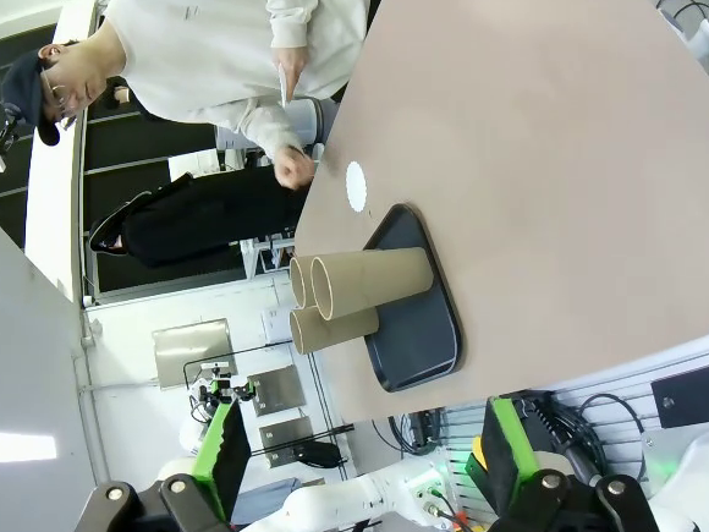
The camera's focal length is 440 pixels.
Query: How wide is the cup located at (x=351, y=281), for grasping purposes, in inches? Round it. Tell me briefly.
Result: About 3 inches across.
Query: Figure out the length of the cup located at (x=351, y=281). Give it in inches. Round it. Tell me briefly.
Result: About 7 inches, I think.
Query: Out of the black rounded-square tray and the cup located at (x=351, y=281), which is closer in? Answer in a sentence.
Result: The cup is nearer the lens.
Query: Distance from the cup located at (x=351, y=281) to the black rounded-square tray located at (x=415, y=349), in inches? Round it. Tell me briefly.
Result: approx 8 inches
